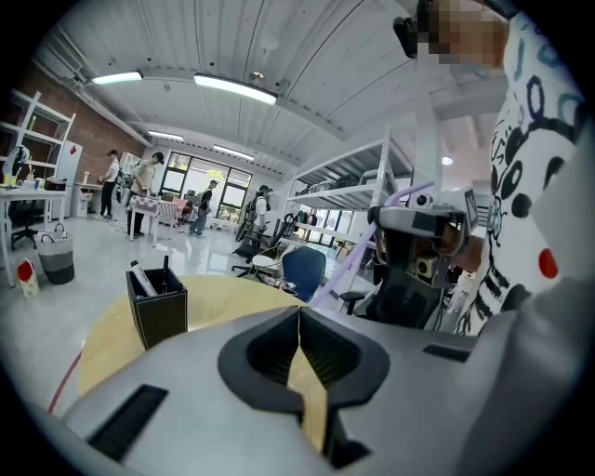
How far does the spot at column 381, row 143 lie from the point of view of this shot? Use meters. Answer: About 0.934 meters from the camera.
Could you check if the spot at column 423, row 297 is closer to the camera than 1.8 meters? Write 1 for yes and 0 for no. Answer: 1
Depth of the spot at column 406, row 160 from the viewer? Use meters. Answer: Depth: 1.059 meters.
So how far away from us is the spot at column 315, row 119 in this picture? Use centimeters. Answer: Its depth is about 195.1 centimeters.
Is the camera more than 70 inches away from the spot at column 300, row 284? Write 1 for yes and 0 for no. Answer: 0
